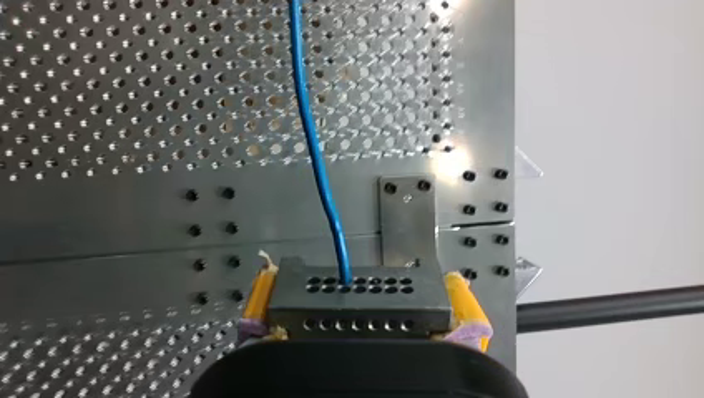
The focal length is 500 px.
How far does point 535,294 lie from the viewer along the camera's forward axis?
48.1 cm

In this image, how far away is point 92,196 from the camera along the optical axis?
0.414 meters

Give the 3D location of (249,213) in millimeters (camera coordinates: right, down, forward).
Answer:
(-90, 0, 430)

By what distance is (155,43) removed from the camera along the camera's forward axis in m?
0.406

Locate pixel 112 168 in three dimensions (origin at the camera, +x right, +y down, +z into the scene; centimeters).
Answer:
(-19.9, -3.7, 41.3)

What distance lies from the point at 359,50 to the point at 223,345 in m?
0.283

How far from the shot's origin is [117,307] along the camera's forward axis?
1.408 feet

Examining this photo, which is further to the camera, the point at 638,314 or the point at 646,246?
the point at 638,314

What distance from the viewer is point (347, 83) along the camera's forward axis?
0.424 metres

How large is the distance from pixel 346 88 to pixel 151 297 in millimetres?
245

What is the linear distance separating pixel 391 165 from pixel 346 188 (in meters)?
0.044

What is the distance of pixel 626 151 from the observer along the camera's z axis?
1.516ft

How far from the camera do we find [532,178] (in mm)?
463

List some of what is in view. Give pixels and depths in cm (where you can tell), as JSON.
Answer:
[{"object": "small metal holder plate", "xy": [407, 218], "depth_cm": 44.1}, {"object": "blue cable", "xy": [321, 166]}, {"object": "grey connector block", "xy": [357, 292]}]

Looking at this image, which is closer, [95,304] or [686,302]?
[95,304]

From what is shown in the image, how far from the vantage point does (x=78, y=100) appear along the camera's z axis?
40.3cm

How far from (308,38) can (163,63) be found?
0.119 metres

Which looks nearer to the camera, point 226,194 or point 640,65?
point 226,194
